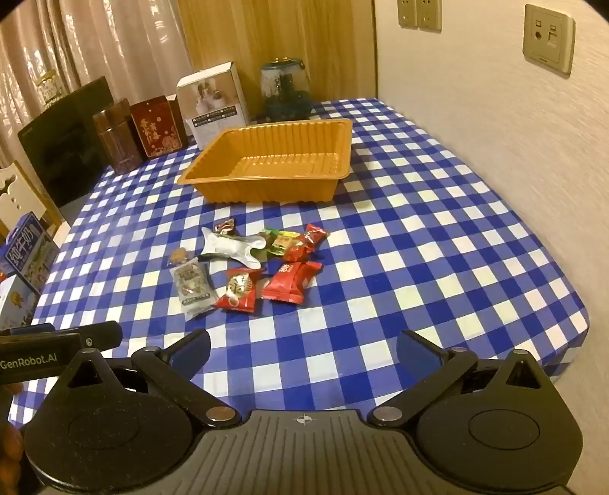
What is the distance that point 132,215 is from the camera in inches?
19.56

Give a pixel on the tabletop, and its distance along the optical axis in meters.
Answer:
(418, 236), 0.364 meters

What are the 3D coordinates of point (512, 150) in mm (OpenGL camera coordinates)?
(330, 179, -337)

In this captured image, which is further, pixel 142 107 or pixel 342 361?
pixel 142 107

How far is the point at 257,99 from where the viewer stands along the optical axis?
70.3 cm

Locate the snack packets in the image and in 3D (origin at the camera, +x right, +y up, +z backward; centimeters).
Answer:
[247, 262], at (-7.2, 0.1, -36.0)

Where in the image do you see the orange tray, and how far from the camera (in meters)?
(274, 160), 0.550 meters

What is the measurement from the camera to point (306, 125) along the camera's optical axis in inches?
20.10

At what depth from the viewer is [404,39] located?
1.615ft

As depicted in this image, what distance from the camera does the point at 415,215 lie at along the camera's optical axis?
39.1 centimetres

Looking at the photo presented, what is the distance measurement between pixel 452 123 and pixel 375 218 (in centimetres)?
30.2

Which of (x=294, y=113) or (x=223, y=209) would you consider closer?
(x=223, y=209)

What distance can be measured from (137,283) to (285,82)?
54.4 cm

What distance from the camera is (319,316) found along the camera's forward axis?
1.005ft

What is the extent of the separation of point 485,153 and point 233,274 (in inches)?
18.24

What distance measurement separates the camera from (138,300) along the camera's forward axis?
1.158 feet

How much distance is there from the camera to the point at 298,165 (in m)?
0.523

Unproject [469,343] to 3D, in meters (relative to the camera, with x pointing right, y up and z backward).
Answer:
(0.173, -0.084, -0.255)

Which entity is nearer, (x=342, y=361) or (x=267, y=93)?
(x=342, y=361)
